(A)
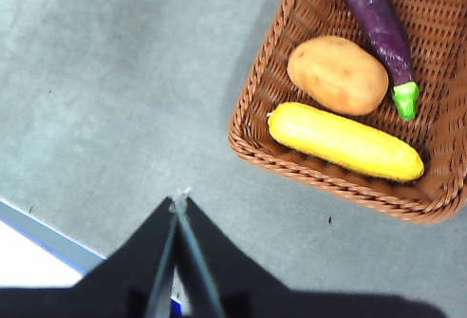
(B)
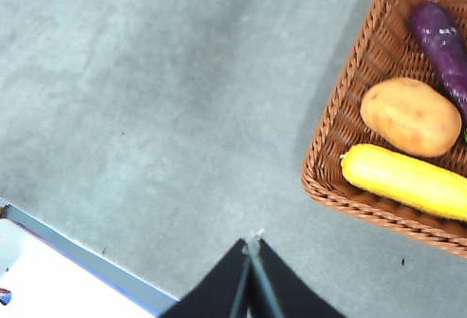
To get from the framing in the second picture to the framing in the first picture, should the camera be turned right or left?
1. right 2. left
1.
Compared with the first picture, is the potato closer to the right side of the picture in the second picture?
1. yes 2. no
1.
